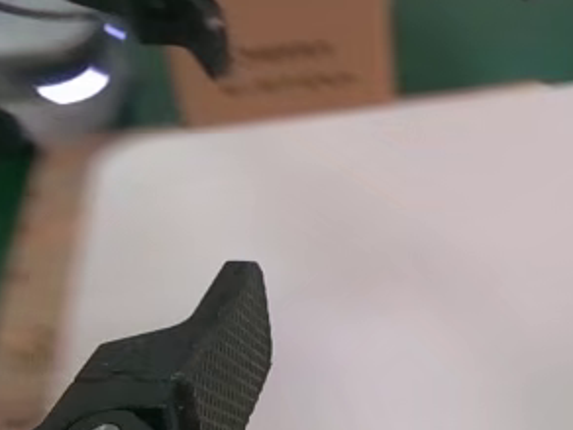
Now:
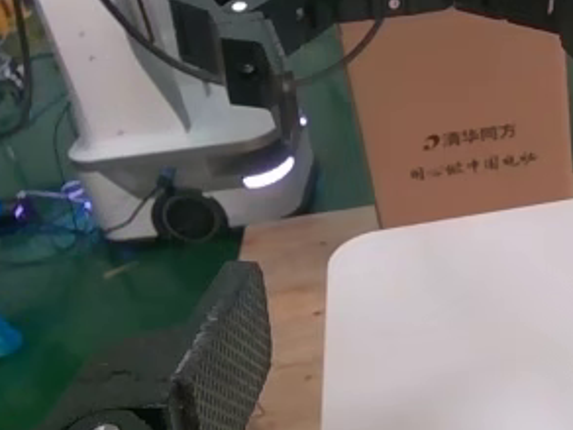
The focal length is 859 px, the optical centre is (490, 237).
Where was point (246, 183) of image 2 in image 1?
[47, 96]
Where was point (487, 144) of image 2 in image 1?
[304, 62]
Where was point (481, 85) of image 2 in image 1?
out of view
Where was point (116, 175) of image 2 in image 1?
out of view
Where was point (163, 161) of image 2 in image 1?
out of view
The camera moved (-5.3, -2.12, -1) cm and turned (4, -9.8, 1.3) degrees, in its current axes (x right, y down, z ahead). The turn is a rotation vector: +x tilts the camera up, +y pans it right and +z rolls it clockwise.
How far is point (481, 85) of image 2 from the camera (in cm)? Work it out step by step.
Match in image 1: out of view, so can't triangulate
Depth ~ 118.9 cm
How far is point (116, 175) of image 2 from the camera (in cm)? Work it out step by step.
Match in image 1: out of view, so can't triangulate
Depth ~ 166.1 cm
